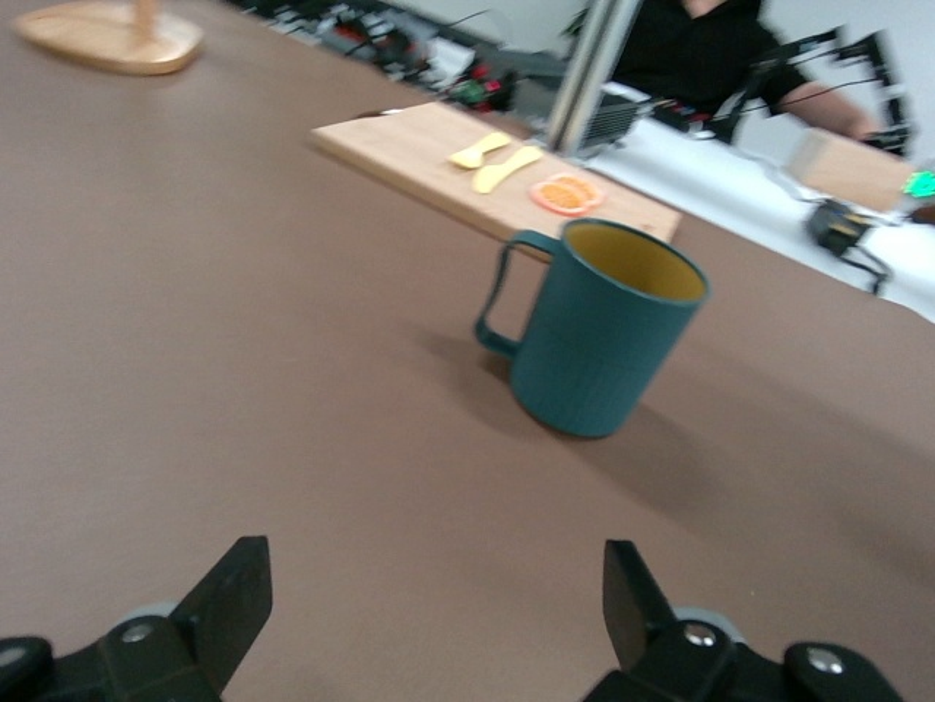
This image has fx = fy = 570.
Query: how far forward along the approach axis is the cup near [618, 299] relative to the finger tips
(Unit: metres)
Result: approximately 0.105 metres
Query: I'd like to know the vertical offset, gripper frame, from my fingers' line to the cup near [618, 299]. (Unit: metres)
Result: 0.080 metres up
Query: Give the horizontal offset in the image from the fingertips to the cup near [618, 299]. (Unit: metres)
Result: 0.078 metres right
